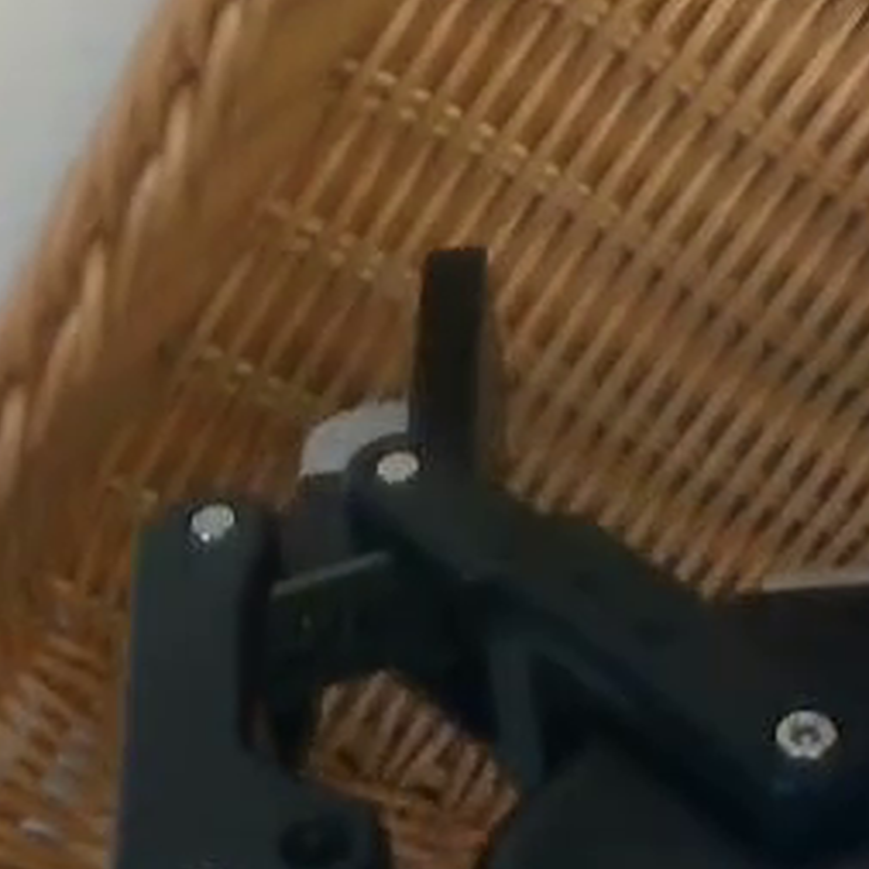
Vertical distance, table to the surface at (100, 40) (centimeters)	0.0
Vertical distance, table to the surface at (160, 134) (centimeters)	6.3
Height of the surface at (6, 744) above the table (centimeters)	3.5
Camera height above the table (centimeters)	30.3
